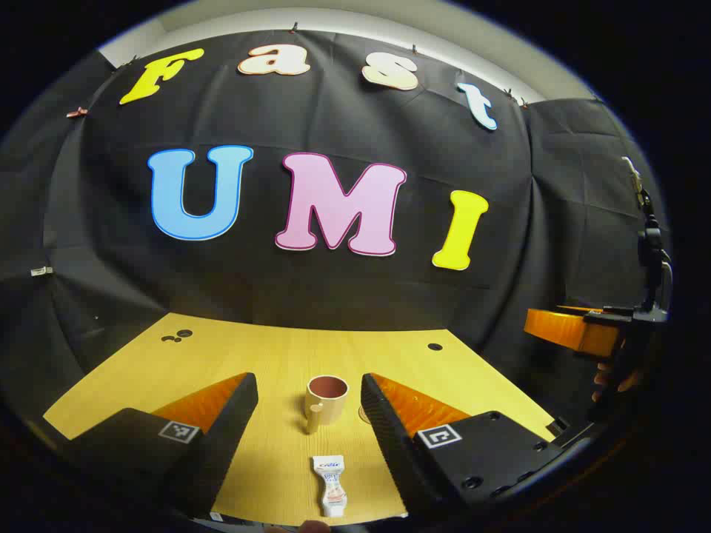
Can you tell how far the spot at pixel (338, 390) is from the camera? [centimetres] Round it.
~40 cm
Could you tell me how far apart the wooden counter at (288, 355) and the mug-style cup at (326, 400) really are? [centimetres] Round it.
~28 cm
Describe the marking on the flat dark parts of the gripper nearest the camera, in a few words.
black-and-white square tags
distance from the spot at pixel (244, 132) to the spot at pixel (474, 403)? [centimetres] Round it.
~100 cm
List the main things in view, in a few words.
cup, white bottle, table, large letters, black curtain, grippers
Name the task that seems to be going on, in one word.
grasping
